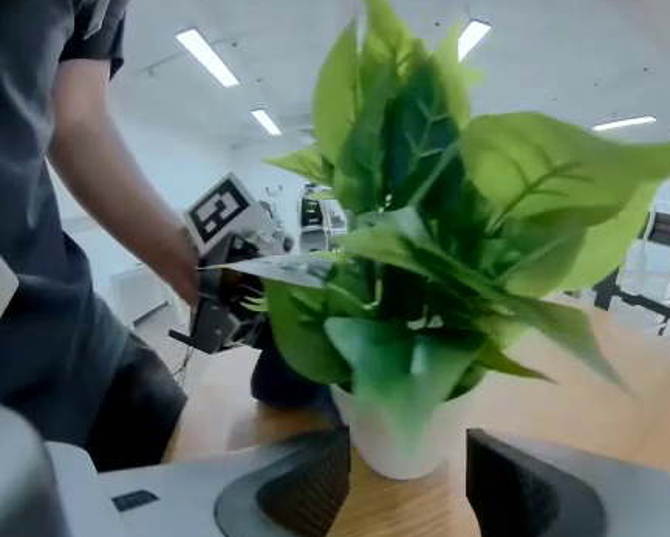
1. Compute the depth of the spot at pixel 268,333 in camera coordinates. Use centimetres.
Roughly 25.4 cm.
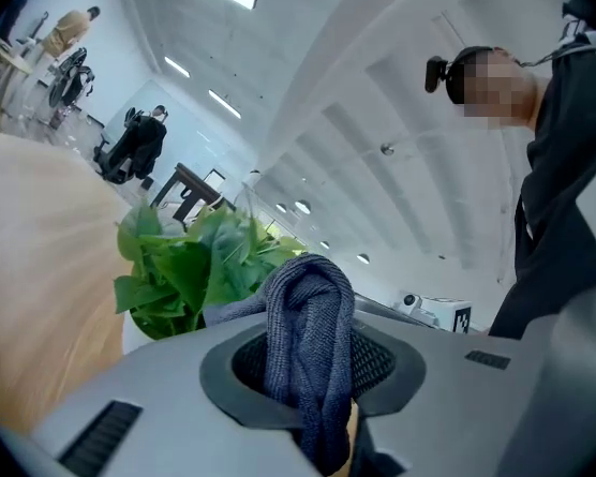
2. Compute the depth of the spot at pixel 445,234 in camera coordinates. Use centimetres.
Roughly 311.6 cm.
